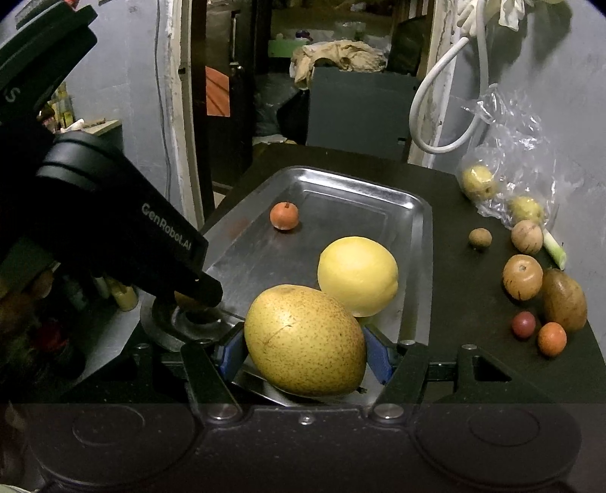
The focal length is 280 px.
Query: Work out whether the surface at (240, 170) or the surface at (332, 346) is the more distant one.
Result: the surface at (240, 170)
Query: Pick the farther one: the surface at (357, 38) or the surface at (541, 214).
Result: the surface at (357, 38)
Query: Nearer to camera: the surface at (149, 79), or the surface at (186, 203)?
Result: the surface at (149, 79)
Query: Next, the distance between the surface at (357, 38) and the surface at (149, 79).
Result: about 147.3 cm
